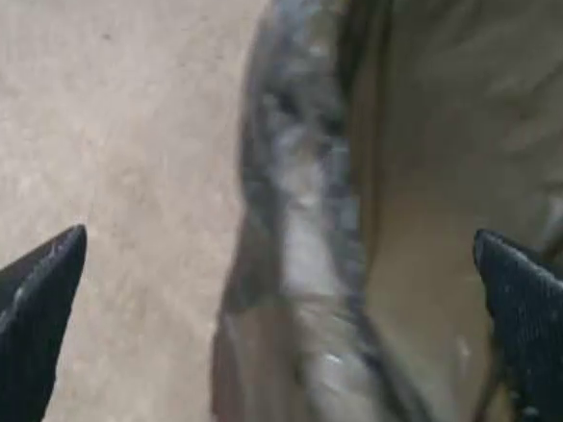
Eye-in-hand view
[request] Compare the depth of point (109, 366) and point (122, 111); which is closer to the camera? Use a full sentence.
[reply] Looking at point (109, 366) and point (122, 111), the camera sits closer to point (109, 366).
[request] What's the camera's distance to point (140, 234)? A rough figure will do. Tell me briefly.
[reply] The camera's distance to point (140, 234) comes out to 33 centimetres.
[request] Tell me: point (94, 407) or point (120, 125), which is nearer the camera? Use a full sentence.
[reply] Between point (94, 407) and point (120, 125), the one more in the foreground is point (94, 407).
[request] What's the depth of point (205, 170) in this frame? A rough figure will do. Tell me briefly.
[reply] The camera's distance to point (205, 170) comes out to 38 centimetres.
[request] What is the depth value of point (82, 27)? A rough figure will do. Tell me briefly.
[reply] Point (82, 27) has a depth from the camera of 40 centimetres.
